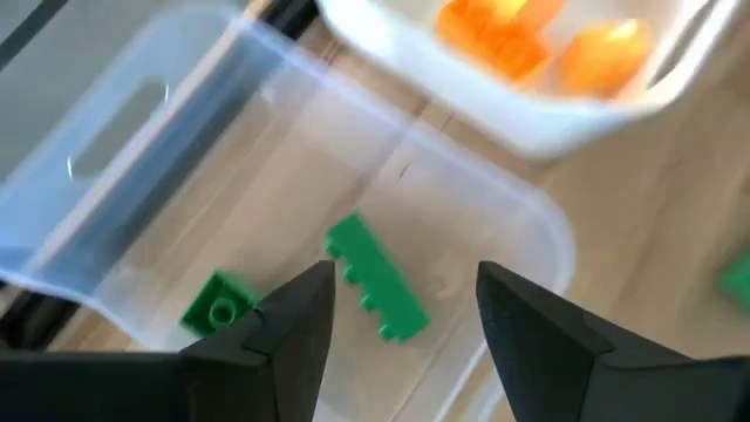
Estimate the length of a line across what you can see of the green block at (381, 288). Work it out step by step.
Actual span ≈ 6.4 cm
Edge pixels: (339, 222), (412, 337)
Apparent span = √((412 − 339)² + (337 − 222)²) = 136 px
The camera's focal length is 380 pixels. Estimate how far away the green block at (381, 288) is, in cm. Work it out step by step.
Distance from the camera = focal length × actual span ÷ apparent span = 380 × 6.4 ÷ 136 = 17.9 cm
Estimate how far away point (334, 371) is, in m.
0.205
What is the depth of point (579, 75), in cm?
21.9
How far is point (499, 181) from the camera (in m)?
0.224
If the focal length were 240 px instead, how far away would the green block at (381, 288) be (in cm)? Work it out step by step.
Distance from the camera = focal length × actual span ÷ apparent span = 240 × 6.4 ÷ 136 = 11.3 cm
